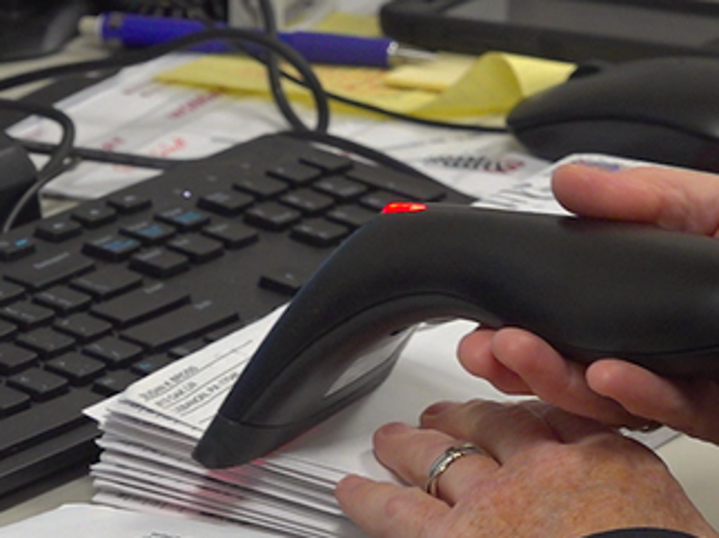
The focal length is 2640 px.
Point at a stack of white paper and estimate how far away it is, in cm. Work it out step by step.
Location: (303, 463)
Endpoints: (107, 503), (633, 165)
Span in pixels = sqrt((633 - 107)**2 + (503 - 165)**2) = 625 px
True span ~ 17.8 cm
Depth = focal length * true span / span in pixels = 2640 * 17.8 / 625 = 75.2 cm
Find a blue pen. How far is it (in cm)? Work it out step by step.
Location: (294, 38)
Endpoints: (81, 25), (428, 56)
Span in pixels = sqrt((428 - 81)**2 + (56 - 25)**2) = 348 px
True span ~ 15.6 cm
Depth = focal length * true span / span in pixels = 2640 * 15.6 / 348 = 118.3 cm
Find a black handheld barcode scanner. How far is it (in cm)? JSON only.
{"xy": [493, 290], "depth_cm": 73.4}
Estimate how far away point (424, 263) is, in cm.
74.1
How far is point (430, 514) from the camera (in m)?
0.715
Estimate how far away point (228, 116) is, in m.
1.111
